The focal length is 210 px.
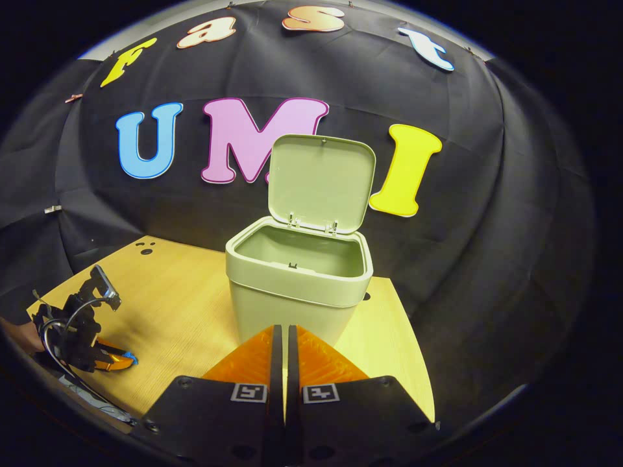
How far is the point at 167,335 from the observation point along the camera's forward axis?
1.061 ft

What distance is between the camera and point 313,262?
444 mm

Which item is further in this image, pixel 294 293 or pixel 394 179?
pixel 394 179

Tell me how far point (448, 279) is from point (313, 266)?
1.911ft

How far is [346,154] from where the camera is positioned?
33.4 cm

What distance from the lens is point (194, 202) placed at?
1.988ft

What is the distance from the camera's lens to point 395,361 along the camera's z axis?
1.174 feet

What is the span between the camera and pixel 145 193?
0.58 m

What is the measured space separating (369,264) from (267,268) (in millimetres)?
129

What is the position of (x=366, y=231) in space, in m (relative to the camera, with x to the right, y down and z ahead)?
(0.169, -0.006, 0.616)

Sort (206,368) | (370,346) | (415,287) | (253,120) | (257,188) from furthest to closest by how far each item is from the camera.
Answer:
(415,287), (257,188), (253,120), (370,346), (206,368)

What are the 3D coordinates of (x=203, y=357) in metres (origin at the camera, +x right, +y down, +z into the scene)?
(-0.208, 0.283, 0.303)

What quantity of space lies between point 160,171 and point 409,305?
3.658ft

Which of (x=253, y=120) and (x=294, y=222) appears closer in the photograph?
(x=294, y=222)

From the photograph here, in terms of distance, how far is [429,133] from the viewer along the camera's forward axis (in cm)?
42.5

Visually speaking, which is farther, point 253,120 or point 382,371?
point 253,120

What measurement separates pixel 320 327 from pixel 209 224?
57.7 cm

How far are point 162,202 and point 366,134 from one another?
28.08 inches

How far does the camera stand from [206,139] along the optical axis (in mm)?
483

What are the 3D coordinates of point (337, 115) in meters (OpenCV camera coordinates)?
(0.075, -0.333, 0.440)

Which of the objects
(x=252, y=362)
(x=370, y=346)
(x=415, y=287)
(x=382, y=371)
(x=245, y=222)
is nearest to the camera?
(x=252, y=362)

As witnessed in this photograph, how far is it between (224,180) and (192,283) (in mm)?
365

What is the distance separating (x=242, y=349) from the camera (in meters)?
0.10
